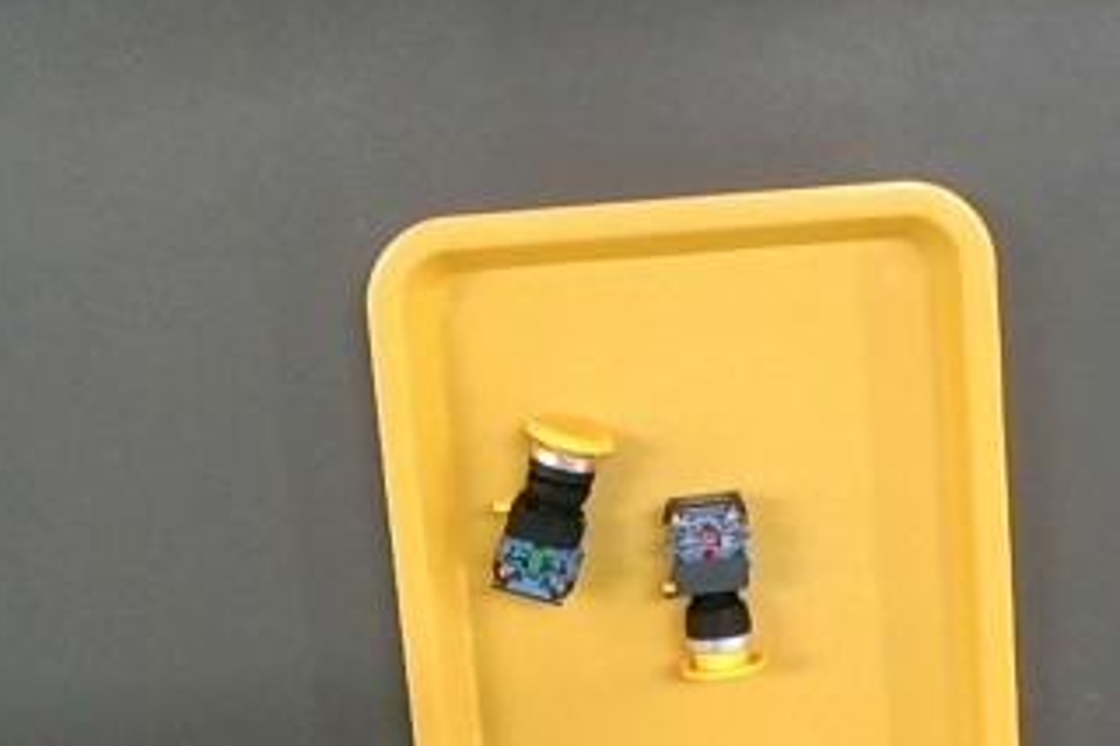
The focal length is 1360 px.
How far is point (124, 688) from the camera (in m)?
0.635
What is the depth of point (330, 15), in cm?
59.2
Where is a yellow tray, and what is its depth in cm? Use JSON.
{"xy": [778, 344], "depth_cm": 59.9}
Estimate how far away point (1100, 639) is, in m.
0.612
